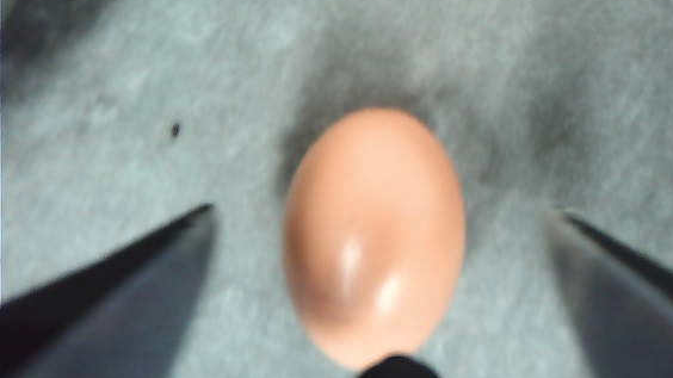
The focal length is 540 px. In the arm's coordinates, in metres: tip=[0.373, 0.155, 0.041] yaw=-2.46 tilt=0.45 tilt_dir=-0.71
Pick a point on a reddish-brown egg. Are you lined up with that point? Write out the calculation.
Reddish-brown egg: pixel (372, 236)
Spot straight below the gripper: (395, 243)
Error right in the picture ≈ -0.005 m
Error up in the picture ≈ 0.002 m
Picture right, in the arm's axes = (cos(yaw), sin(yaw)) = (cos(-2.46), sin(-2.46)) = (-0.777, -0.630)
Picture up, in the arm's axes = (-sin(yaw), cos(yaw)) = (0.630, -0.777)
Move = error right × picture right + error up × picture up = -0.005 × (-0.777, -0.630) + 0.002 × (0.630, -0.777) = (0.005, 0.002) m
New position = tip + move = (0.373, 0.155) + (0.005, 0.002) = (0.378, 0.157) m
Length of the move = √(0.005² + 0.002²) = 0.005 m
Lined up (within 0.02 m)? 0.005 < 0.02, so yes
